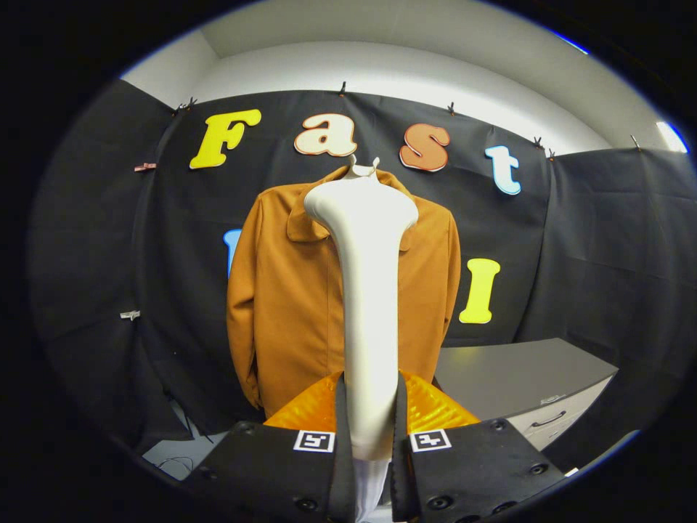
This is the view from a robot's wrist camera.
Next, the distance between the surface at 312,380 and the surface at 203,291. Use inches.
23.1 inches
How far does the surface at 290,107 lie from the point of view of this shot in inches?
29.5 inches
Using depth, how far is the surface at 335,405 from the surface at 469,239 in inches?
35.7 inches
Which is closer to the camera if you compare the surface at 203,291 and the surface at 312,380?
the surface at 312,380
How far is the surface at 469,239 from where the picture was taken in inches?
33.1 inches
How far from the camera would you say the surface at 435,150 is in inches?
31.3 inches
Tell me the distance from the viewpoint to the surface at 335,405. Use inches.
3.5 inches
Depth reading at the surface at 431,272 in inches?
16.3 inches
